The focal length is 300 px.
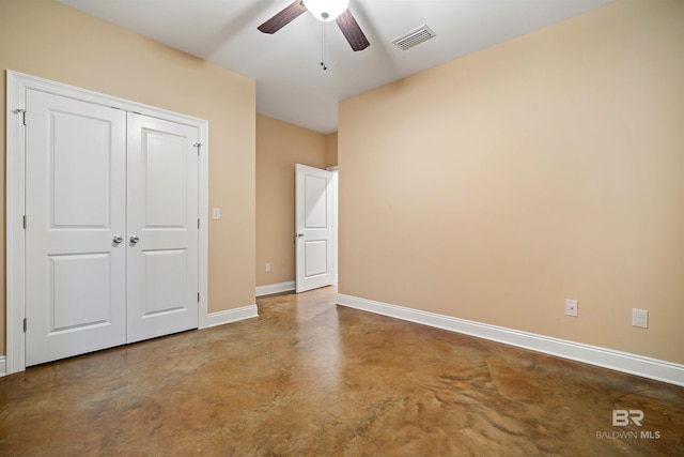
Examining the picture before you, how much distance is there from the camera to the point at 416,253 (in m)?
3.39

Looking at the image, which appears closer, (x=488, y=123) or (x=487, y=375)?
(x=487, y=375)

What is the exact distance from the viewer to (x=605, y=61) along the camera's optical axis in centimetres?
229

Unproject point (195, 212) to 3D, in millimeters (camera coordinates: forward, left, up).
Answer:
(3068, 1511, 165)

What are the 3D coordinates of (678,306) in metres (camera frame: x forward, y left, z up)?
(2.04, -2.30, -0.53)

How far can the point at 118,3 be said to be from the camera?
233 cm

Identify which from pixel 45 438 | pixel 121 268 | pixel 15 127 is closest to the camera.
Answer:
pixel 45 438

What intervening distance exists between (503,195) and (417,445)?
7.26ft

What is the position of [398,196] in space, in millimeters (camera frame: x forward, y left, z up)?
(3555, -669, 382)

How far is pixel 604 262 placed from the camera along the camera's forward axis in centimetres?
230

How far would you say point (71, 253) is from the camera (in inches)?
93.3

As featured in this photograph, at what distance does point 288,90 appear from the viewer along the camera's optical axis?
380cm

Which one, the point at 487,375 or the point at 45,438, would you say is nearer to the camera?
the point at 45,438

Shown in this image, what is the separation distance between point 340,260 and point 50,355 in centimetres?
291

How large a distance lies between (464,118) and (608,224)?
5.04 ft

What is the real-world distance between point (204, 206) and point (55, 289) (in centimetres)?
133

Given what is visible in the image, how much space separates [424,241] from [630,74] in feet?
6.83

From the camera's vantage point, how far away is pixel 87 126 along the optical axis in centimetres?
244

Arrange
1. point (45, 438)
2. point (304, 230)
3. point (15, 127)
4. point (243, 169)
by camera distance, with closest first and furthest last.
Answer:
1. point (45, 438)
2. point (15, 127)
3. point (243, 169)
4. point (304, 230)

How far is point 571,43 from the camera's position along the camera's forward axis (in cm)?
243

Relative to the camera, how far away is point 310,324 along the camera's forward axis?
326cm

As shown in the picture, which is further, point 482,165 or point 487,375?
point 482,165

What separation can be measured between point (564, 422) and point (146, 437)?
2.21 meters
